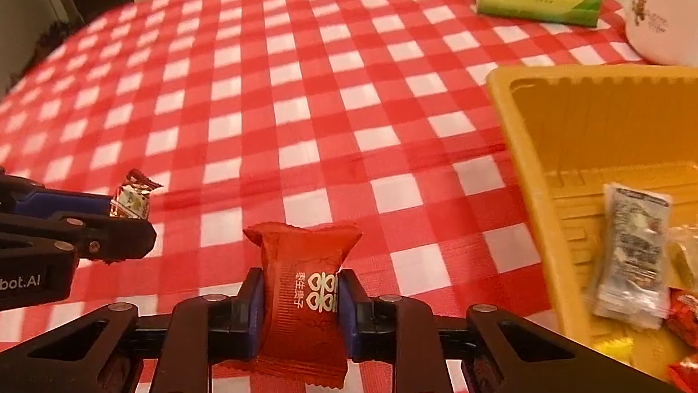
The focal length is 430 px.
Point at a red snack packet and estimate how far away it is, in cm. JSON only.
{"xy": [300, 337], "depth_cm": 12.9}
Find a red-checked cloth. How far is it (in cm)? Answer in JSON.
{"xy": [312, 93], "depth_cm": 35.0}
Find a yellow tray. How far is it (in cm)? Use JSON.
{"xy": [617, 108], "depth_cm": 21.5}
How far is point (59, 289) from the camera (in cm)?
11.9
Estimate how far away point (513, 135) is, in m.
0.189
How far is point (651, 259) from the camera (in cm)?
16.6
